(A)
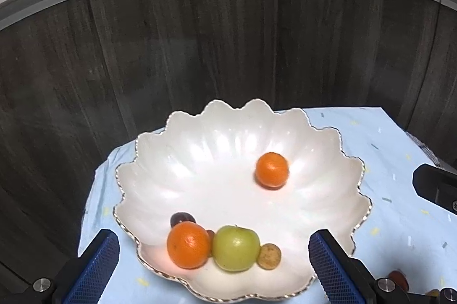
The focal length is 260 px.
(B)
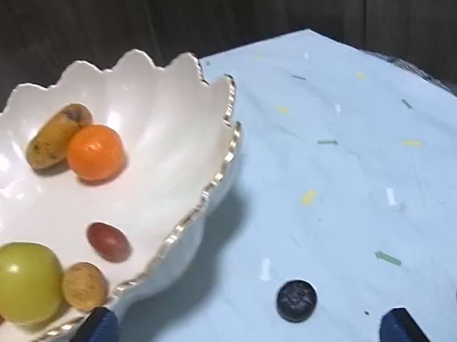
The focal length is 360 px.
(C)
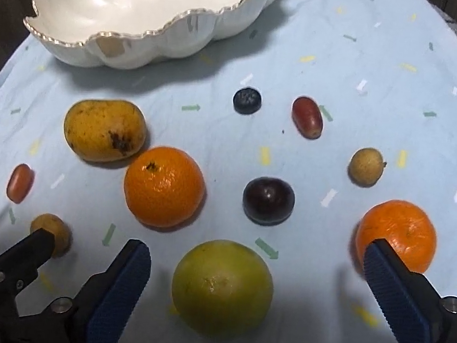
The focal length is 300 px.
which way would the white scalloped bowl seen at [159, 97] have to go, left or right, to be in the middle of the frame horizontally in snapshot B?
right
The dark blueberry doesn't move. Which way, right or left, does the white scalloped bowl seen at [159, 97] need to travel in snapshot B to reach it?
right
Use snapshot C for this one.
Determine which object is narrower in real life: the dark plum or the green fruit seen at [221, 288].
dark plum
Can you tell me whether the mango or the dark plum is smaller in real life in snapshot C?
dark plum
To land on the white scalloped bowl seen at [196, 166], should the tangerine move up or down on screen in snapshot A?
up
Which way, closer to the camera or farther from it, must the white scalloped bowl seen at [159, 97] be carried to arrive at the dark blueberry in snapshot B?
closer
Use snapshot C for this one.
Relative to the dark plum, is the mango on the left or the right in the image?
left
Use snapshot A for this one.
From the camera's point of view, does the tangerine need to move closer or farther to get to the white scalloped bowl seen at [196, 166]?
farther
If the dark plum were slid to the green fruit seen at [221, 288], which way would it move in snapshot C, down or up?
down
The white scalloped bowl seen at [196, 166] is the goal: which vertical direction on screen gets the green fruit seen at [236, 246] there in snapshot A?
up
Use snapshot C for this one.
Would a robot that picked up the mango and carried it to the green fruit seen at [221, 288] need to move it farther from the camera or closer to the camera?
closer
